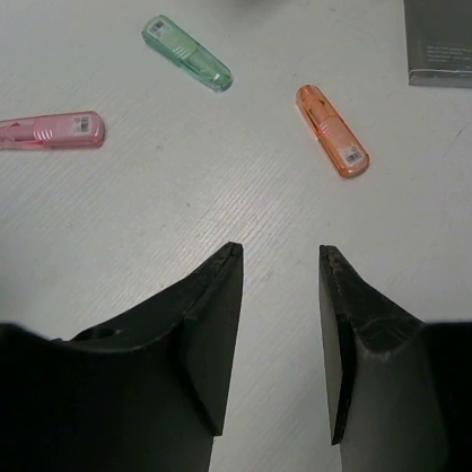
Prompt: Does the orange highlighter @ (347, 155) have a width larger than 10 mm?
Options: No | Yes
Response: Yes

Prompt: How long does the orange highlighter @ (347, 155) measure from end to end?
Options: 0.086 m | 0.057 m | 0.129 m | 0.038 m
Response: 0.086 m

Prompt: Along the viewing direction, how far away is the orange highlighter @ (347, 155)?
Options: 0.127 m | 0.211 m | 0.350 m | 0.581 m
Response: 0.350 m

